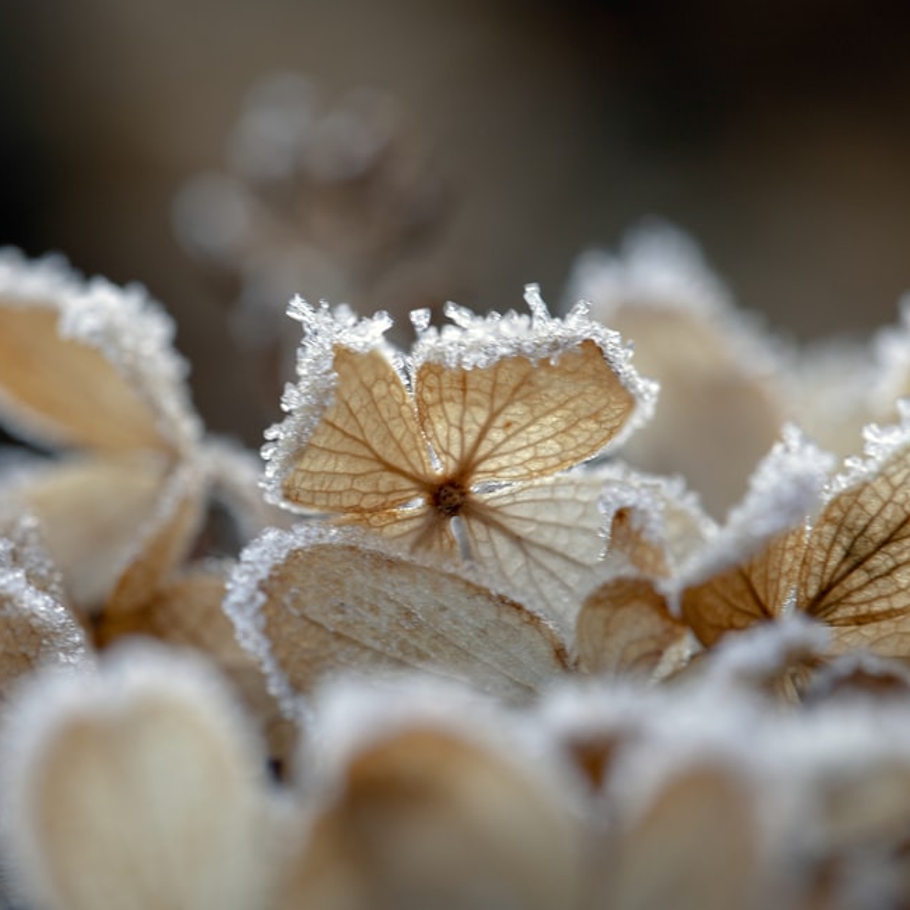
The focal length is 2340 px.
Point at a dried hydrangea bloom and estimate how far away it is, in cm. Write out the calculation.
Pixel: (463, 439)
Edge pixels: (283, 405), (620, 439)
Size in pixels = sqrt((620 - 283)^2 + (439 - 405)^2) = 339 px
Physical size ≈ 1.9 cm
Distance from the camera = focal length * physical size / size in pixels = 2340 * 1.9 / 339 = 13.1 cm
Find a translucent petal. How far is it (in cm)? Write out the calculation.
Pixel: (379, 619)
Edge pixels: (230, 588), (564, 652)
Size in pixels = sqrt((564 - 230)^2 + (652 - 588)^2) = 340 px
Physical size ≈ 1.8 cm
Distance from the camera = focal length * physical size / size in pixels = 2340 * 1.8 / 340 = 12.4 cm
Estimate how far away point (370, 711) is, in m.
0.101
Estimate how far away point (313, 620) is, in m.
0.124
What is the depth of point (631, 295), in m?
0.184
